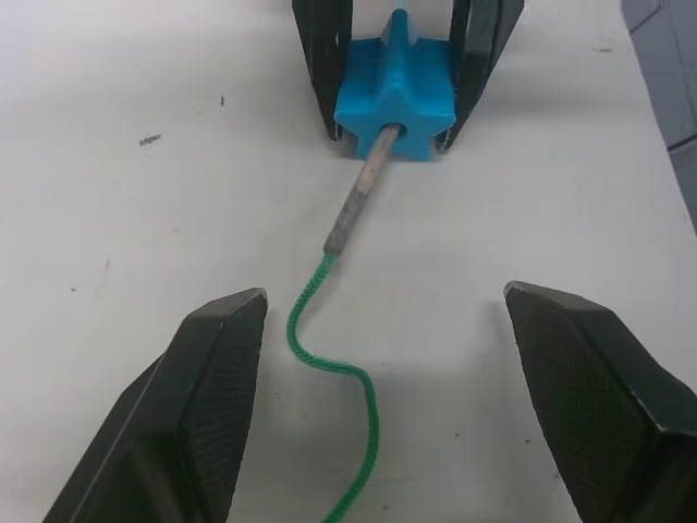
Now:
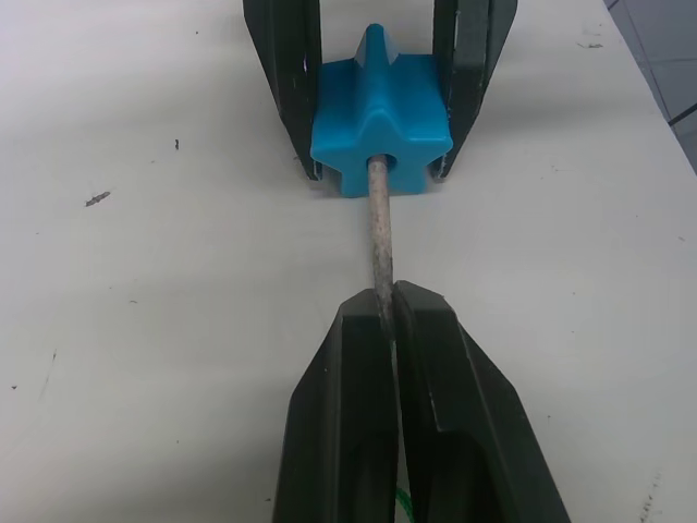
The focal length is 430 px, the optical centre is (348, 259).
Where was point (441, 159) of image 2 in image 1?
[446, 133]
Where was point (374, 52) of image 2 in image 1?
[397, 34]
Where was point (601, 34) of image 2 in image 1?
[614, 40]
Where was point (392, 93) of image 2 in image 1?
[410, 72]
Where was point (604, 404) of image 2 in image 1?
hidden
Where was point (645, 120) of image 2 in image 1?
[636, 121]
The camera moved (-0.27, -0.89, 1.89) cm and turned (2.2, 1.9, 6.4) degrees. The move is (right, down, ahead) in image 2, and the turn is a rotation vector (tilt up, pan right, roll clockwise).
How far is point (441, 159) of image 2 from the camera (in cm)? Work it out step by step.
In image 1: (446, 133)
Lens distortion: small
Corrected for the turn = (446, 133) rotated by (-2.2, -1.9, -6.4) degrees = (417, 142)
Disparity in x = 417 − 441 = -24 px
Pixels from centre = 417 − 348 = 69 px
Depth = (focal length × move right − pixels from centre × move ahead) ÷ disparity = (430 × (-0.27) − 69 × 1.89) ÷ (-24) = (-116.1 − 130.41) ÷ (-24) = -246.51 ÷ (-24) = 10.3 cm
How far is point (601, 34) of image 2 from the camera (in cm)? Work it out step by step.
In image 1: (614, 40)
Lens distortion: small
Corrected for the turn = (614, 40) rotated by (-2.2, -1.9, -6.4) degrees = (566, 38)
Disparity in x = 566 − 601 = -35 px
Pixels from centre = 566 − 348 = 218 px
Depth = (focal length × move right − pixels from centre × move ahead) ÷ disparity = (430 × (-0.27) − 218 × 1.89) ÷ (-35) = (-116.1 − 412.02) ÷ (-35) = -528.12 ÷ (-35) = 15.1 cm
